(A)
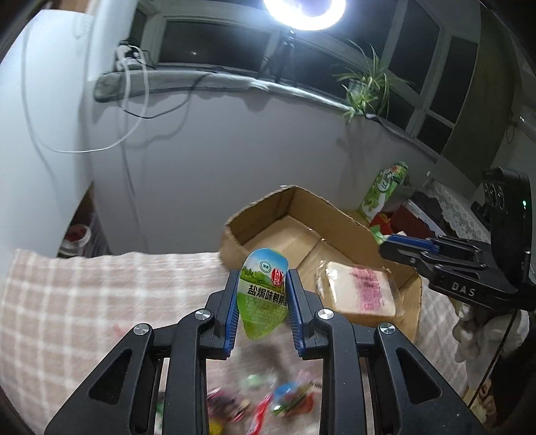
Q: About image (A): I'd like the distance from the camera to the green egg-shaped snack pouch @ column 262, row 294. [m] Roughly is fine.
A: About 0.10 metres.
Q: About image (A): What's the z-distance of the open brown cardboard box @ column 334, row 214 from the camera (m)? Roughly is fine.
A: About 0.31 metres.
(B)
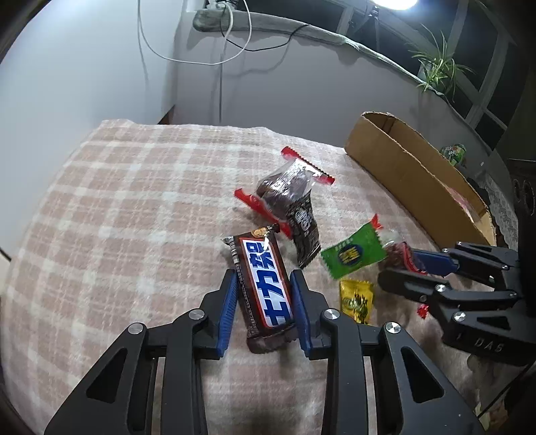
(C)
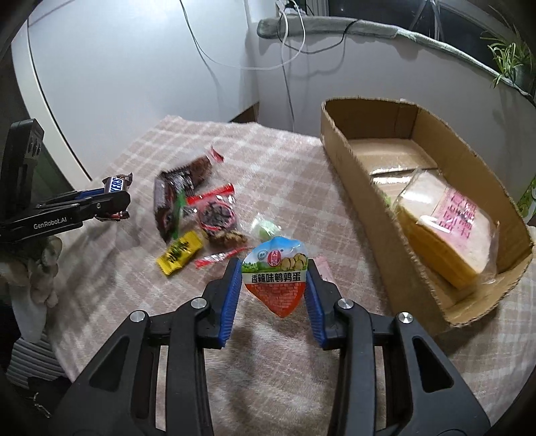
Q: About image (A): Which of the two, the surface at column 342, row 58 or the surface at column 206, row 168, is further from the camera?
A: The surface at column 342, row 58.
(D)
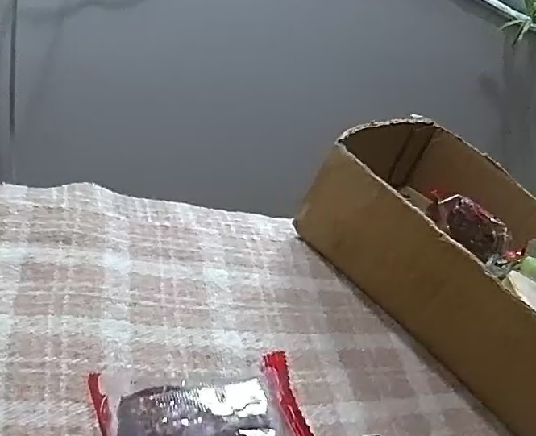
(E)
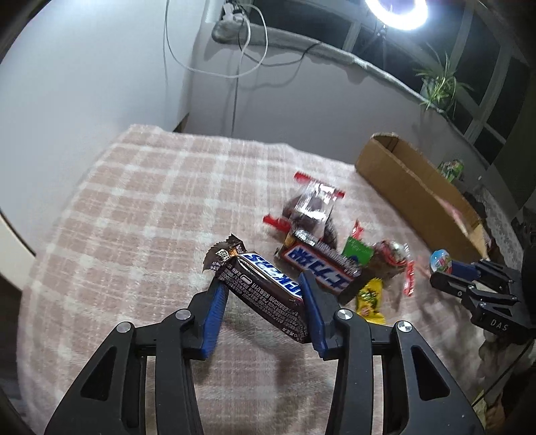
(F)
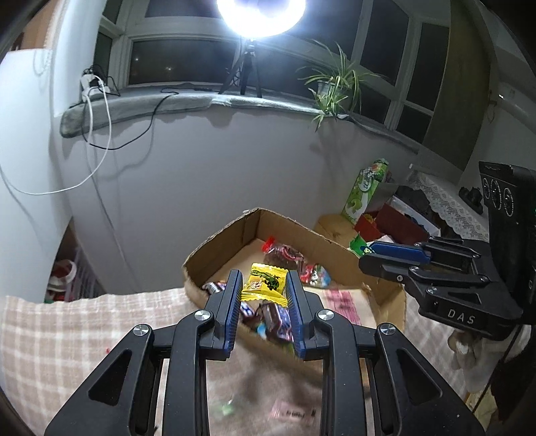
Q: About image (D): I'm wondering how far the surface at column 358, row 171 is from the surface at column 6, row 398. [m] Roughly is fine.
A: About 0.19 metres.
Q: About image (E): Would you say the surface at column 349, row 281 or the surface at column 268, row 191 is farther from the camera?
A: The surface at column 268, row 191.
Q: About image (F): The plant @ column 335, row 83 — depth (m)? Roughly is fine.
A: About 0.50 metres.
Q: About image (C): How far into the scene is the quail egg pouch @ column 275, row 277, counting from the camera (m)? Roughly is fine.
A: About 0.11 metres.
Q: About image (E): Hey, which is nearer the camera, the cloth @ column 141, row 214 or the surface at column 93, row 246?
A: The surface at column 93, row 246.
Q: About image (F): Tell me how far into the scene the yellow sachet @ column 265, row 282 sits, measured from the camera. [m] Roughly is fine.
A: About 0.12 metres.
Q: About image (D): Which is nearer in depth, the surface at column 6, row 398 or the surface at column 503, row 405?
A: The surface at column 6, row 398.
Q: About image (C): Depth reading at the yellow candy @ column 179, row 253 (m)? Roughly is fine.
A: About 0.17 metres.
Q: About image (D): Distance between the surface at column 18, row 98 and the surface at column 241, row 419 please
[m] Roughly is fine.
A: About 0.58 metres.
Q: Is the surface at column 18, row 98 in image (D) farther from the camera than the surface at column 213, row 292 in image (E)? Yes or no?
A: Yes.
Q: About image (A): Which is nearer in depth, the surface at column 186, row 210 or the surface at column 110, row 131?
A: The surface at column 110, row 131.
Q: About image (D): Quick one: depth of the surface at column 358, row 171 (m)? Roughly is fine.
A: About 0.24 metres.
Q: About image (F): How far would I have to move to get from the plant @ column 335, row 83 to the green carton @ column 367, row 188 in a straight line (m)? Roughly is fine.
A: About 0.46 metres.
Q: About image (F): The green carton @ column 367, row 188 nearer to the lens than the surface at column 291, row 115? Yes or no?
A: No.
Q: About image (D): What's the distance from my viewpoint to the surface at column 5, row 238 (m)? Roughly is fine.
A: About 0.20 metres.
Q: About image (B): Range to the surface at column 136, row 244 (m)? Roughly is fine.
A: About 0.13 metres.
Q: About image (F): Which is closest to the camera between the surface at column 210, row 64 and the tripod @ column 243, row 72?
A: The tripod @ column 243, row 72.
